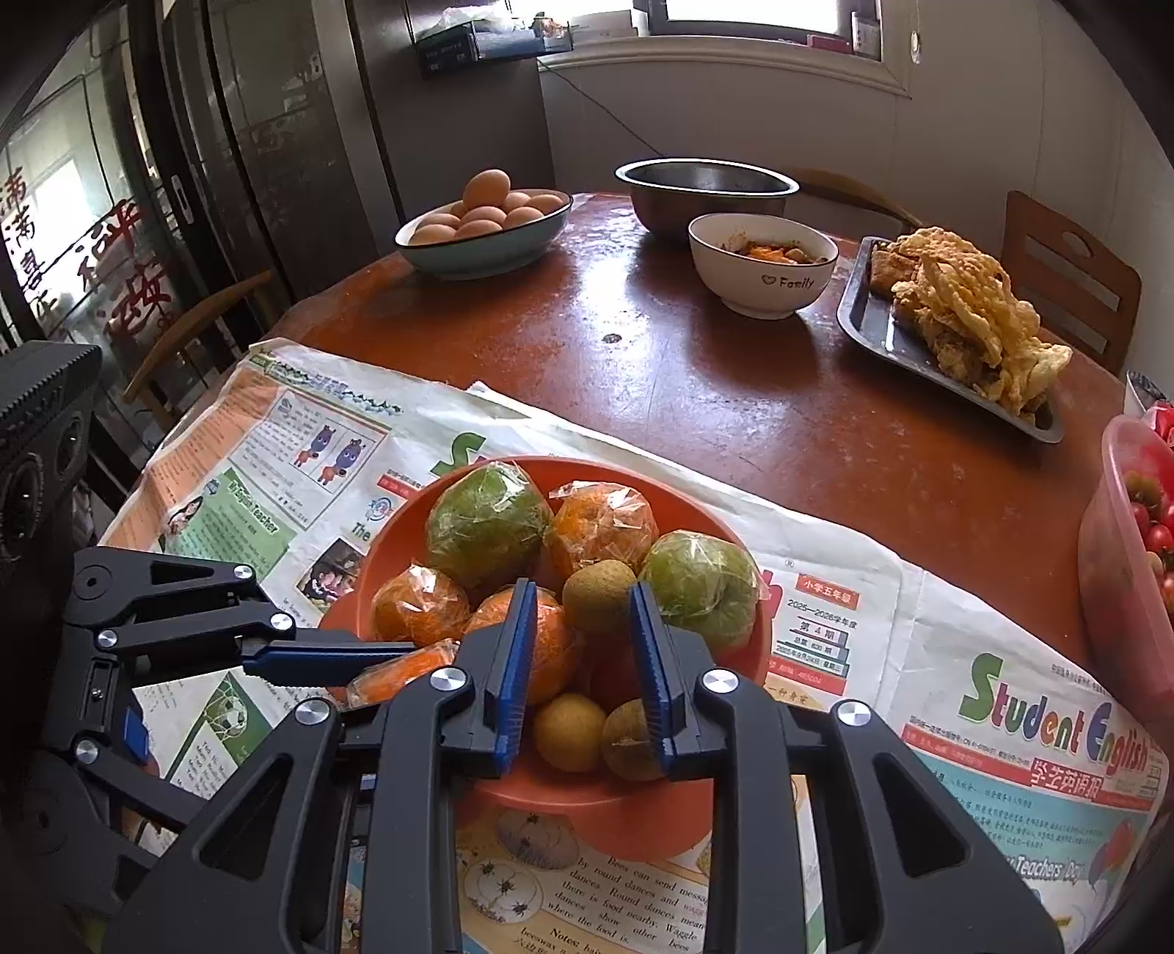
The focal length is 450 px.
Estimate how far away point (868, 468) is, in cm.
20.6
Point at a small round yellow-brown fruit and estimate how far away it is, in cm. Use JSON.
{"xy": [569, 726], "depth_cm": 12.6}
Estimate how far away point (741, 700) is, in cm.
7.2
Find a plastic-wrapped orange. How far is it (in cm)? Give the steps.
Position in the image: (601, 521)
Opposite edges: (545, 534), (654, 521)
Apparent size = sqrt((654 - 545)**2 + (534 - 521)**2) = 110 px
Actual size ~ 4.0 cm
Depth = focal length * actual size / apparent size = 450 * 4.0 / 110 = 16.4 cm
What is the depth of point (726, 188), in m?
0.41
